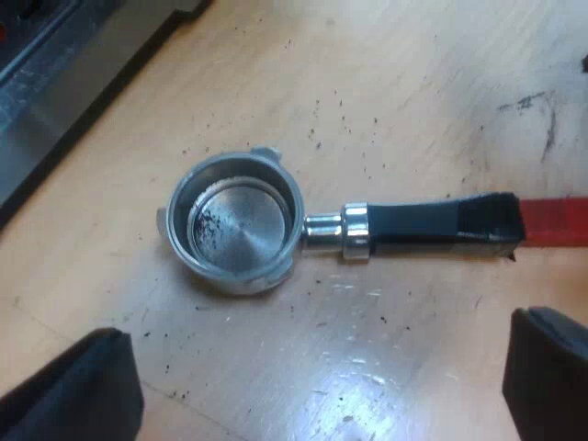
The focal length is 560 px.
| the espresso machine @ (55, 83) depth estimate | 25 cm |
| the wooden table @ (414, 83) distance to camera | 32 cm |
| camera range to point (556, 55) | 33 cm |
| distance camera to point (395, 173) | 29 cm |
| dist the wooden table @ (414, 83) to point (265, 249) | 14 cm |
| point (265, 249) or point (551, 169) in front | Point (265, 249) |
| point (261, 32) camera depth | 33 cm |
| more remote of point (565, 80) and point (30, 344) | Point (565, 80) |
